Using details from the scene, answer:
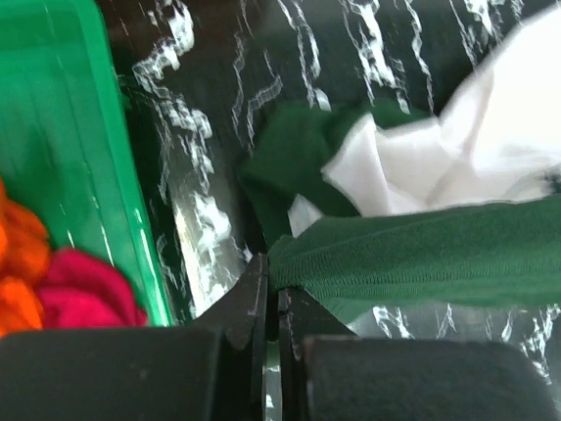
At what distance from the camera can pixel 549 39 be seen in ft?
1.04

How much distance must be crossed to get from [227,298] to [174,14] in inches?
10.47

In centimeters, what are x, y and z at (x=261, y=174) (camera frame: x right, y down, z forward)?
(-1.5, -2.8, 30.3)

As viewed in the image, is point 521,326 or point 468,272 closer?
point 468,272

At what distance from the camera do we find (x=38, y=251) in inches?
10.70

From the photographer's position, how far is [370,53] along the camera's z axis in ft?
1.04

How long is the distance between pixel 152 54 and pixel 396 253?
0.836 feet

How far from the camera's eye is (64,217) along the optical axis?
0.29m

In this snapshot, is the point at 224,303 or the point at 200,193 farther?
the point at 200,193

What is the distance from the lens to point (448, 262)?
0.12 m

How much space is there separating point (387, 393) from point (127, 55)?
0.31 m

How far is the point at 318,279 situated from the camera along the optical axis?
0.379 ft

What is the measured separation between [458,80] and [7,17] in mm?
334

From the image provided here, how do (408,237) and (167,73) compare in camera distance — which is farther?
(167,73)

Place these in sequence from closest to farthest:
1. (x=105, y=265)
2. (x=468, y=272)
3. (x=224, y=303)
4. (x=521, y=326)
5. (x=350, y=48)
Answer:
(x=224, y=303)
(x=468, y=272)
(x=105, y=265)
(x=350, y=48)
(x=521, y=326)

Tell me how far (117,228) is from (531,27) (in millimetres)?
374

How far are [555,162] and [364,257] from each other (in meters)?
0.28

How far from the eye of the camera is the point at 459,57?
0.33m

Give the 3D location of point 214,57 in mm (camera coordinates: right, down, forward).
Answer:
(-51, -119, 299)

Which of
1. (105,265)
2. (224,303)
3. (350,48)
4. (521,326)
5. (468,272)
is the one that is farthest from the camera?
(521,326)

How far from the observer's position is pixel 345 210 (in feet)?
0.96

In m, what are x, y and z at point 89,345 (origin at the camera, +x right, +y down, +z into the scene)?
(-0.017, 0.012, 0.033)

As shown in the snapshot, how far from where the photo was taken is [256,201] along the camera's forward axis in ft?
1.02
